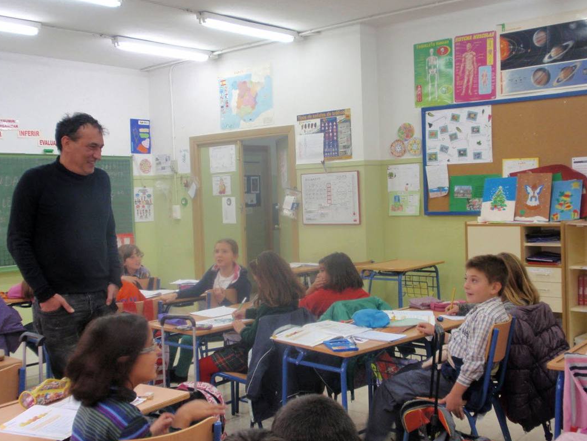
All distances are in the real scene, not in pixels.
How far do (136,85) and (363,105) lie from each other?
3.34 metres

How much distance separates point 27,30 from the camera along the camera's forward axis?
5989 mm

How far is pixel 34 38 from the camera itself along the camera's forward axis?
6518 mm

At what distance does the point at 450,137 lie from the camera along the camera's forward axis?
6.04 meters

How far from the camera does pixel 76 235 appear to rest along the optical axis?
288cm

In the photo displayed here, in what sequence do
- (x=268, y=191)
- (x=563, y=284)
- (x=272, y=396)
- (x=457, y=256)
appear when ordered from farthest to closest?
(x=268, y=191)
(x=457, y=256)
(x=563, y=284)
(x=272, y=396)

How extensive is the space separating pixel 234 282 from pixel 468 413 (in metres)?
2.28

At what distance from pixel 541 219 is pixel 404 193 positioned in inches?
58.3

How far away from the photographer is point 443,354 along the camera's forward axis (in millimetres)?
3206

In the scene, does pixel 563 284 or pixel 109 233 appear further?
pixel 563 284

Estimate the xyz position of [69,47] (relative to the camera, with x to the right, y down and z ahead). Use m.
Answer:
(-2.39, -1.85, 6.92)

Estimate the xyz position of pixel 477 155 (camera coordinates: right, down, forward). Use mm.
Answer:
(1672, -587, 5888)

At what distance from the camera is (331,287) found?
157 inches

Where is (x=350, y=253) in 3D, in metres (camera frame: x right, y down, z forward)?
(0.57, 0.33, 6.55)

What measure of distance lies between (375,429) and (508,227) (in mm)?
2816

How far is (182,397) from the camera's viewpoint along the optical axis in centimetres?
243

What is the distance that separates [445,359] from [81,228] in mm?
1840

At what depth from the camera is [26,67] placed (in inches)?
282

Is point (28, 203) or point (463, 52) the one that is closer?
point (28, 203)

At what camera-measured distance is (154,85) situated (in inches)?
328

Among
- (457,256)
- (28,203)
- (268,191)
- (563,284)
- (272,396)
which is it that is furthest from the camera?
(268,191)

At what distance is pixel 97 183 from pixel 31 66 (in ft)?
16.1

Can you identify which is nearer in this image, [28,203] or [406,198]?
[28,203]
